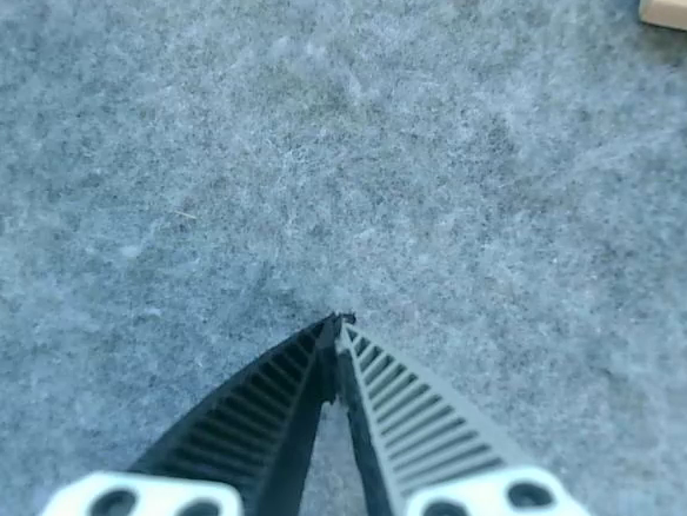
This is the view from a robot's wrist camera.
- How far off is the grey mat at [272, 147] from whoever took this picture? Use mm. Tell me briefly.
- Looking through the camera, the grey mat at [272, 147] is about 139 mm away.
- Estimate the distance that separates the grey mat at [272, 147] and point [145, 438]. Use mm. Tell me briefly.
- The actual distance between the grey mat at [272, 147] and point [145, 438] is close to 80 mm.
- distance point [664, 32] and point [329, 41]
Use mm. Tell me briefly.
- Taking depth into account, point [664, 32] and point [329, 41] are 86 mm apart.
